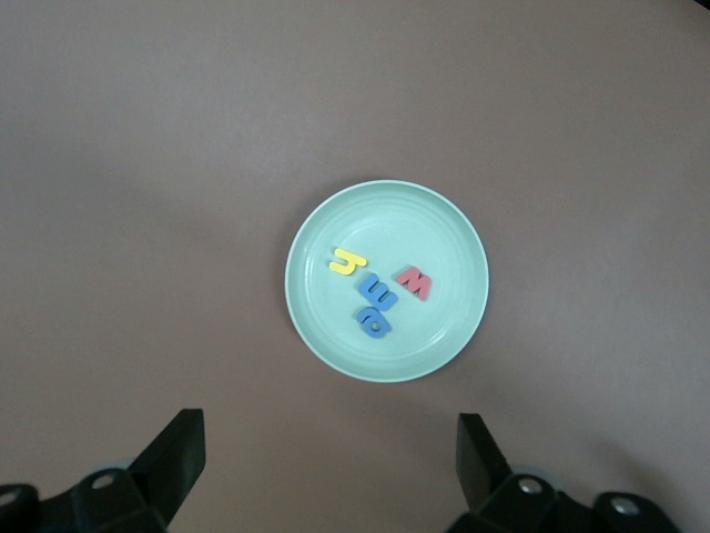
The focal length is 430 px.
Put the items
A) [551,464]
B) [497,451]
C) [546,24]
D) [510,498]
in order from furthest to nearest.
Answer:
[551,464] > [546,24] > [497,451] > [510,498]

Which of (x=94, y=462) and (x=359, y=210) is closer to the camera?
(x=359, y=210)

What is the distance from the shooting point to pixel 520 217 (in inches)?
17.33

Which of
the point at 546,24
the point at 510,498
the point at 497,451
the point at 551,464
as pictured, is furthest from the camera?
the point at 551,464

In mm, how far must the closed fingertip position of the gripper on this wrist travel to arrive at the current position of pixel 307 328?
273

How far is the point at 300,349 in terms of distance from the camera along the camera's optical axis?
45.6 cm

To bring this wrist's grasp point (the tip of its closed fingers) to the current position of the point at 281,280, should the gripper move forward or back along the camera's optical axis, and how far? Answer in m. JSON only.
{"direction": "forward", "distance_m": 0.285}

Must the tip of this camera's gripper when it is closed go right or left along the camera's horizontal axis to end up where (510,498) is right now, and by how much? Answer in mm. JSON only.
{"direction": "right", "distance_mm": 46}

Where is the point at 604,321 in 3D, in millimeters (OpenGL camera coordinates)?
(258, -53, -449)

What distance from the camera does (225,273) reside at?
0.45 m

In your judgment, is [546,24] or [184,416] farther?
[546,24]

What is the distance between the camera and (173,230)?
447mm

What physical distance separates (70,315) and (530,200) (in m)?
0.50

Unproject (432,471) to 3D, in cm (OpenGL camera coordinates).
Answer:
(8.0, -21.8, -46.6)

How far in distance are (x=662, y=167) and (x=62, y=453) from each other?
0.71m

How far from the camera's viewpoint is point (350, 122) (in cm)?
43.5

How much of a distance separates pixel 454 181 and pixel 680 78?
0.25m

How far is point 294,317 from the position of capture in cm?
42.4

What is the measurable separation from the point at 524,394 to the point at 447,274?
155 mm

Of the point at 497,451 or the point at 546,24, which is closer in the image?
the point at 497,451

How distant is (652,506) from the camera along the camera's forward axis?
0.10 metres

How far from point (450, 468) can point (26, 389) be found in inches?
18.54

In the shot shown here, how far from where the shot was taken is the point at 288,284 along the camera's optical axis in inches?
16.64

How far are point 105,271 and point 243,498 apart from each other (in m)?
0.29

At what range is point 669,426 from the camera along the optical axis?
458mm

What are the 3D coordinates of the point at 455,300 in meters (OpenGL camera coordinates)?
(0.099, -0.030, -0.440)

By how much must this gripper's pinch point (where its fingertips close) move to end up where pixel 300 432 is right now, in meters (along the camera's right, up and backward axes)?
(-0.053, -0.112, -0.300)
